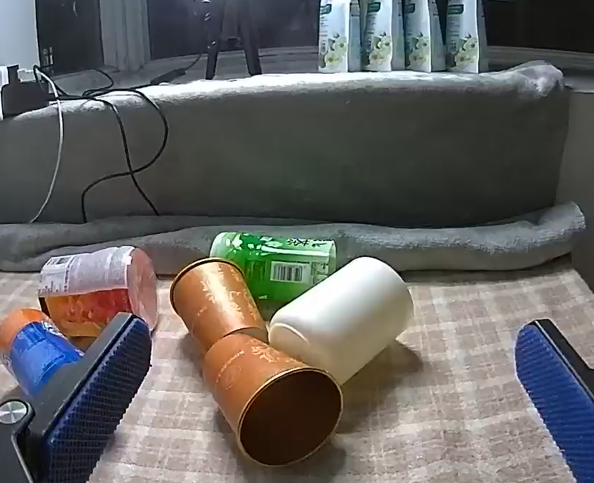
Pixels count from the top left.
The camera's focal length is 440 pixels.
What distance is there between the spot at (156, 300) and the blue-and-orange cup at (38, 355)? Measure in millimeters.
159
What distance is there between the spot at (402, 472) and the rolled grey blanket at (435, 237)? Measure in millimeters.
257
What distance is there between the white cup at (346, 315) and the green cup at (278, 262)? Measure in millimeters.
119
What distance is there between the spot at (111, 44) and the orange-and-white cup at (96, 290)? Measure in millimeters.
1043
